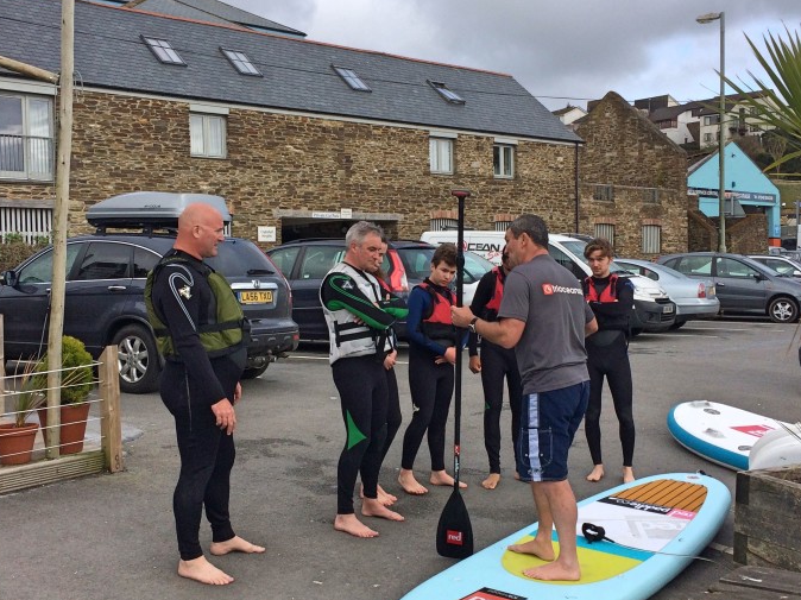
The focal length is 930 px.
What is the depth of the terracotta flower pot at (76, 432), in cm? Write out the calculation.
Endpoints: (75, 403), (74, 454)
Real size: about 38.2 cm
Size in the image = sqrt((75 - 74)^2 + (454 - 403)^2) = 51 px
Distance = focal length * real size / size in the image = 930 * 38.2 / 51 = 696.6 cm
